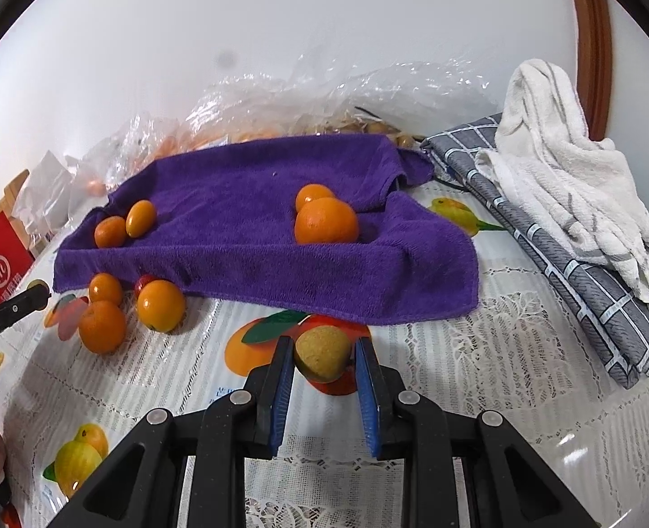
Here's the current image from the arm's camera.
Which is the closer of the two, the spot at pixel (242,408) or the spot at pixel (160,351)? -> That would be the spot at pixel (242,408).
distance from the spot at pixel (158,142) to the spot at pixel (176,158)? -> Roughly 3.2 in.
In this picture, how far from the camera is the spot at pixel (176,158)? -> About 12.9 in.
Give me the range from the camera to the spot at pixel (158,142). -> Looks like 14.0 in.
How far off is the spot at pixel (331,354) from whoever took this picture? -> The camera is 4.1 in from the spot at pixel (331,354).
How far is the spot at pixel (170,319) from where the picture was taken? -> Maybe 6.0 in.
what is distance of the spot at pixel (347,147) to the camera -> 11.5 in from the camera.
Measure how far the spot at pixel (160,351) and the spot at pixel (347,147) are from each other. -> Close to 10.6 in.
